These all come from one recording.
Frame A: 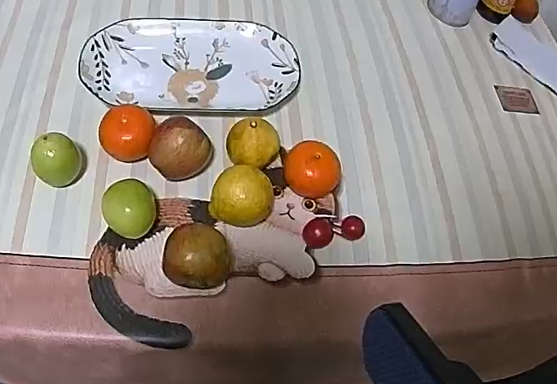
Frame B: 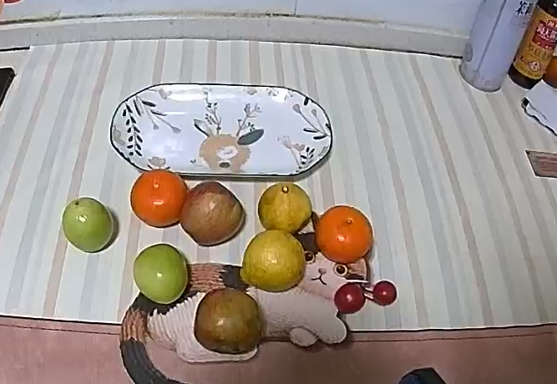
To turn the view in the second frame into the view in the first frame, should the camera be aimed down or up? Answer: Down
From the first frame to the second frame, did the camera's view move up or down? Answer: Up
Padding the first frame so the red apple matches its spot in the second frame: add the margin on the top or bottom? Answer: Top
